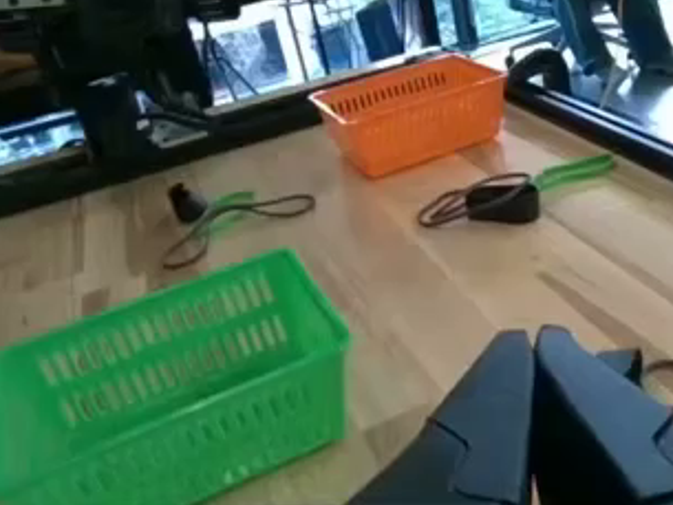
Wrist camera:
Does the point at (201, 342) or the point at (217, 486) sit farther from the camera? the point at (201, 342)
How far from the camera would you say the point at (157, 455) is? (Unit: millimetres) roughly 304 millimeters
Distance between the point at (201, 342) and the point at (217, 486) please
(Unit: millimetres) roughly 95 millimeters
Report the depth difference of the point at (347, 192) with respect to the point at (351, 296). (Unit: millimetres) roughly 143 millimeters
am i right that the point at (34, 301) is further from camera than the point at (612, 323)
(yes/no) yes
